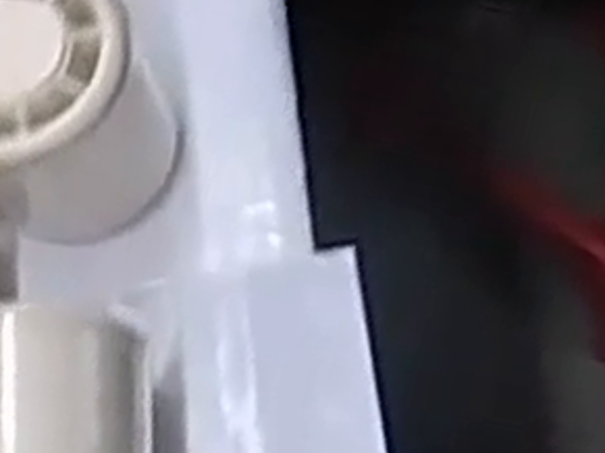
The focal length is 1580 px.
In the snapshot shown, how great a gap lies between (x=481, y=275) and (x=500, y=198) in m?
0.059

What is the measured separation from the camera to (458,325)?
45.63 inches

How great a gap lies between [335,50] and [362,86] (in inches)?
1.30

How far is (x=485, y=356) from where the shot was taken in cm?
116.3

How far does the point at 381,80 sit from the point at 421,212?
0.346 ft

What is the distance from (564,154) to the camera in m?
1.121

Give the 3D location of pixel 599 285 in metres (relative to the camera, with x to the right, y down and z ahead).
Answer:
(0.219, 0.044, 1.150)

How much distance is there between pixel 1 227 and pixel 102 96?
0.216ft

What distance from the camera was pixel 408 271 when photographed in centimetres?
115.1

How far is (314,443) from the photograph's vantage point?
1.341ft

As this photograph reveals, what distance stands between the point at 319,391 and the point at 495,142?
723mm

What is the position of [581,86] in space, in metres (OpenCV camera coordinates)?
(0.195, -0.098, 1.097)

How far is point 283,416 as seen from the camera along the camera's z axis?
41.1 cm

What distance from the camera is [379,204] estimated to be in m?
1.137

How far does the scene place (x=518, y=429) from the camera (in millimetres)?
1167

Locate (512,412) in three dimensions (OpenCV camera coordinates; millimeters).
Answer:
(156, 139, 1166)

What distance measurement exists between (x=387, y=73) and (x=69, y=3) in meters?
0.704

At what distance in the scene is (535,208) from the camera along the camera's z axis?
113.7cm
